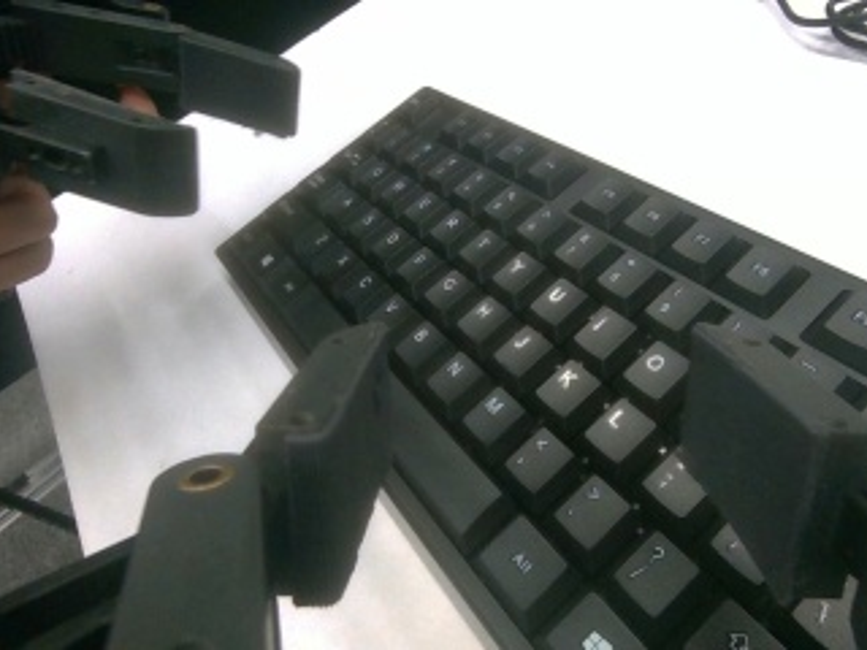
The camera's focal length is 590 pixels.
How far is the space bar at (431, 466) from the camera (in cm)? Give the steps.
Actual size ≈ 1.7 cm
Endpoints: (409, 485), (457, 445)
Size in the image = sqrt((457 - 409)^2 + (485 - 445)^2) = 62 px
Depth = focal length * actual size / size in the image = 590 * 1.7 / 62 = 16.2 cm
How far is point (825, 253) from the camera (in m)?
0.183
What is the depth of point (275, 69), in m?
0.191
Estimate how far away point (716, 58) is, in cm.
26.1
